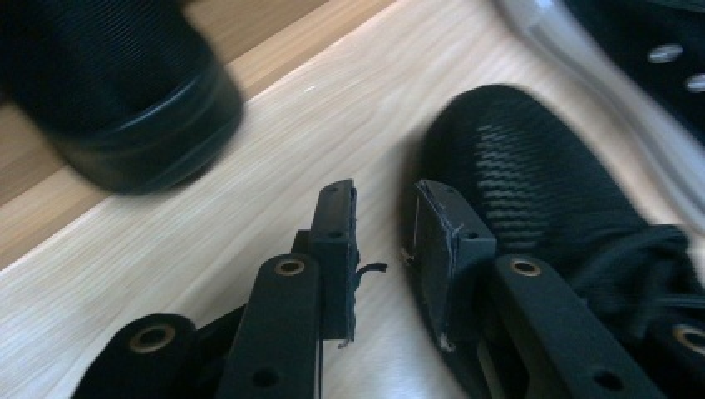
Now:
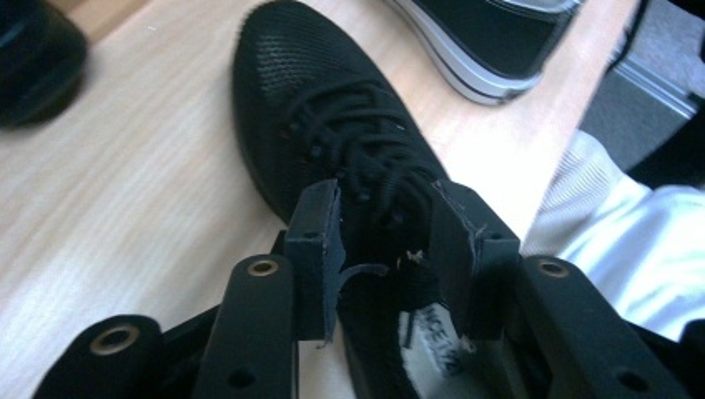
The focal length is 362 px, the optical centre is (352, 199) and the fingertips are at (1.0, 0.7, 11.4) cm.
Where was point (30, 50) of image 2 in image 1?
[191, 115]
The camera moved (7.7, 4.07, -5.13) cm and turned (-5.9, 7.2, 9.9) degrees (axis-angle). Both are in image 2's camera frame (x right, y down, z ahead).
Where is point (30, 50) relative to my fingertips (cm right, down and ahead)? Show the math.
Same point in image 1: (191, 115)
Lens distortion: small
With the camera's turn undone = (191, 115) rotated by (5.9, -7.2, -9.9) degrees = (111, 104)
Disparity in x = 111 - 30 = 81 px
Pixels from centre = 111 - 352 = -241 px
Depth = (focal length * move right - pixels from centre * move ahead) / disparity = (362 * 7.7 - (-241) * (-5.13)) / 81 = (2787.4 - 1236.33) / 81 = 1551.07 / 81 = 19.1 cm
Right of the camera = (x - centre x) * depth / focal length = (30 - 352) * 19.1 / 362 = -17.0 cm
Down from the camera = (y - centre y) * depth / focal length = (50 - 199) * 19.1 / 362 = -7.9 cm
Offset = (right, down, depth) - fingertips = (-17.0, -7.9, 19.1) - (1.0, 0.7, 11.4) = (-18.0, -8.6, 7.7) cm
Would closing now pinch that exact spot? no
